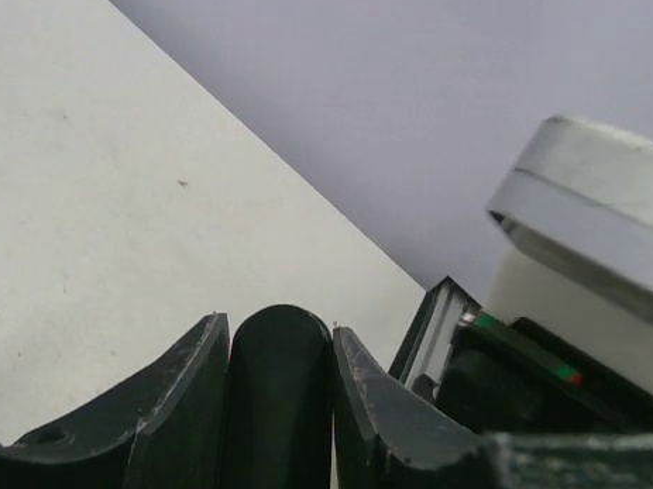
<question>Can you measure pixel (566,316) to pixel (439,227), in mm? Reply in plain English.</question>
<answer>Between pixel (566,316) and pixel (439,227), the distance is 656mm.</answer>
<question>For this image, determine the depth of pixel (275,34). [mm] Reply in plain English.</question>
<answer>Pixel (275,34) is at a depth of 743mm.</answer>
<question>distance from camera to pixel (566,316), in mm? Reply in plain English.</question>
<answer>From the lens, pixel (566,316) is about 137mm away.</answer>
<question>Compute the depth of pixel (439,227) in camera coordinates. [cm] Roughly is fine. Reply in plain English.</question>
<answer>Along the camera's viewing axis, pixel (439,227) is 78cm out.</answer>
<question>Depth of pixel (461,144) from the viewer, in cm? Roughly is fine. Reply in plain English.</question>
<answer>From the viewpoint of this photo, pixel (461,144) is 72cm away.</answer>
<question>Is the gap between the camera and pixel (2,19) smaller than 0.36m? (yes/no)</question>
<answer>no</answer>
